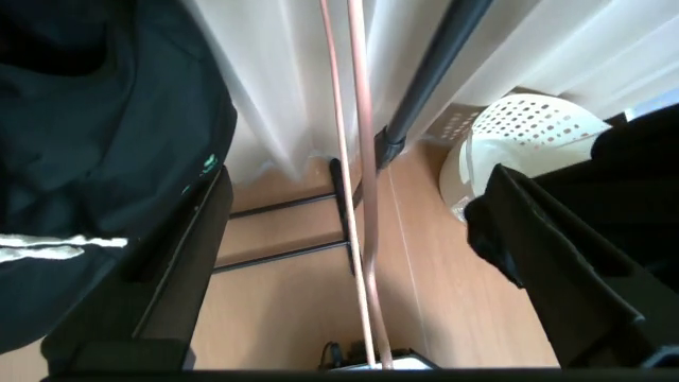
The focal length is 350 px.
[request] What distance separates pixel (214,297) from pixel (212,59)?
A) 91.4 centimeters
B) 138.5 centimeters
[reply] A) 91.4 centimeters
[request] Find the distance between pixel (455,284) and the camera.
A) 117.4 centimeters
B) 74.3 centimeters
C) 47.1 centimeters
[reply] A) 117.4 centimeters
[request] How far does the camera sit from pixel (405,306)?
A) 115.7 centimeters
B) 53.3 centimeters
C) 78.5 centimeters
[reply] A) 115.7 centimeters
